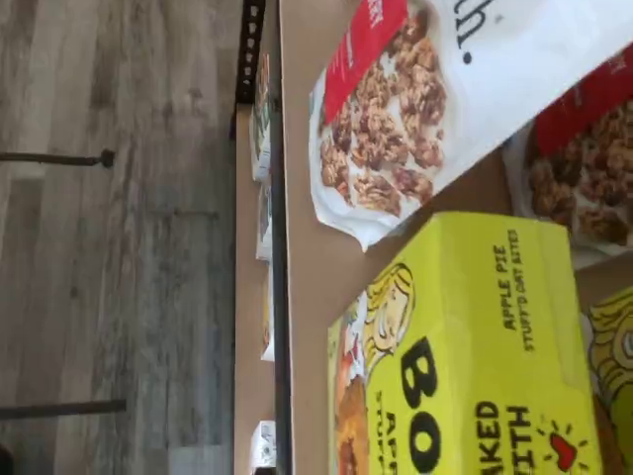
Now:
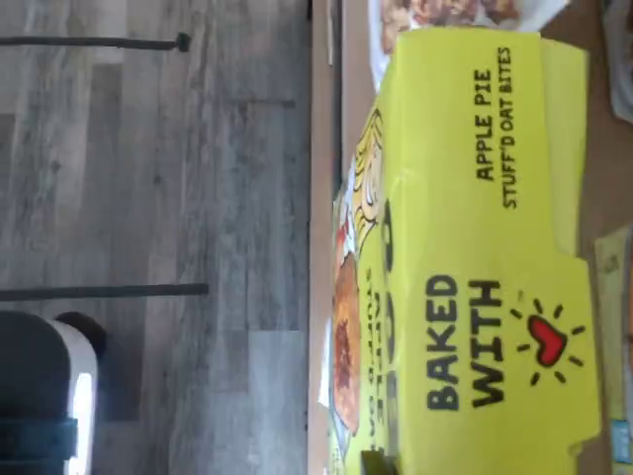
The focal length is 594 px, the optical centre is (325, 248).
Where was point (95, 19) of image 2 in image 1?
[17, 134]
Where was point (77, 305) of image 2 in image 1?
out of view
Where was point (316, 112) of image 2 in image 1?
[240, 224]
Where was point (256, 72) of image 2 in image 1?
[180, 187]
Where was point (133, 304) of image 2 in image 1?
[43, 425]
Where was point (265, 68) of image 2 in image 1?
[189, 183]
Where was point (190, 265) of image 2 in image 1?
[106, 381]
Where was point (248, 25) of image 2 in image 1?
[173, 143]
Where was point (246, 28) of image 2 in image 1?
[171, 146]
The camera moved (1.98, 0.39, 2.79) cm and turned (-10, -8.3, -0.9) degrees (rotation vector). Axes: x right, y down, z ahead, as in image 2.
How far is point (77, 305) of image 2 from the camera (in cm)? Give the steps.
In image 1: out of view, so can't triangulate
Depth by eye ≈ 100.2 cm
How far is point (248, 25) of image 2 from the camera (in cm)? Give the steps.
In image 1: (173, 143)
Lens distortion: small
Without the rotation = (173, 143) rotated by (10, 8.3, 0.9) degrees = (260, 34)
Disparity in x = 260 - 248 = 12 px
Pixels from centre = 260 - 325 = -65 px
Depth = (focal length * move right - pixels from centre * move ahead) / disparity = (594 * 1.98 - (-65) * 2.79) / 12 = (1176.12 - (-181.35)) / 12 = 1357.47 / 12 = 113.1 cm
